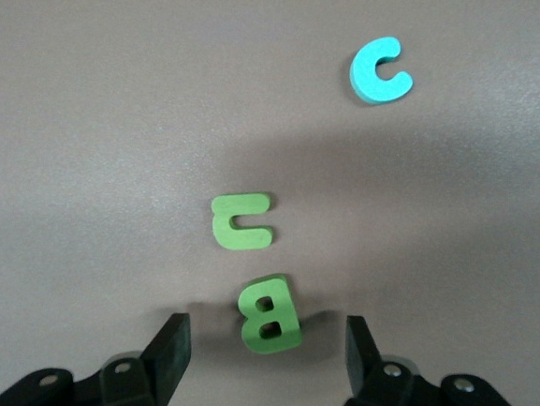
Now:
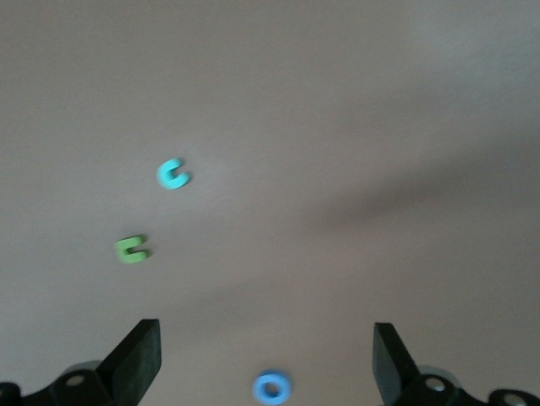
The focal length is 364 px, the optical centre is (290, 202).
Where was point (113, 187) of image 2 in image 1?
[234, 79]
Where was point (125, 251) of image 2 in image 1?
[231, 222]
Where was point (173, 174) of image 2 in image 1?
[382, 73]
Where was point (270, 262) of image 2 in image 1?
[531, 292]
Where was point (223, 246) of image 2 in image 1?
[443, 244]
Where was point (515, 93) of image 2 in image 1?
out of view
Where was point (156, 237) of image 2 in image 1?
[304, 203]
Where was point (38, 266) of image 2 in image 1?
[16, 223]
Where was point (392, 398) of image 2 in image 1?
on the gripper
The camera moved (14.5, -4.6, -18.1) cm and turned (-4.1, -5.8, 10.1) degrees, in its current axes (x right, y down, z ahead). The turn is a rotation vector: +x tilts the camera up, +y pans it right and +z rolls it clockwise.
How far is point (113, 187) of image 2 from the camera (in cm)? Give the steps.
In image 1: (234, 79)
Lens distortion: small
Corrected for the turn = (234, 79) rotated by (4.1, 5.8, -10.1) degrees = (247, 60)
Parallax in x = 247 - 113 = 134 px
Pixels from centre = 247 - 290 = -43 px
Depth = (focal length * move right - pixels from centre * move ahead) / parallax = (364 * 14.5 - (-43) * (-18.1)) / 134 = (5278 - 778.3) / 134 = 4499.7 / 134 = 33.6 cm
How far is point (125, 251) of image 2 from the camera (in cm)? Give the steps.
In image 1: (231, 222)
Lens distortion: small
Corrected for the turn = (231, 222) rotated by (4.1, 5.8, -10.1) degrees = (270, 203)
Parallax in x = 270 - 125 = 145 px
Pixels from centre = 270 - 290 = -20 px
Depth = (focal length * move right - pixels from centre * move ahead) / parallax = (364 * 14.5 - (-20) * (-18.1)) / 145 = (5278 - 362) / 145 = 4916 / 145 = 33.9 cm
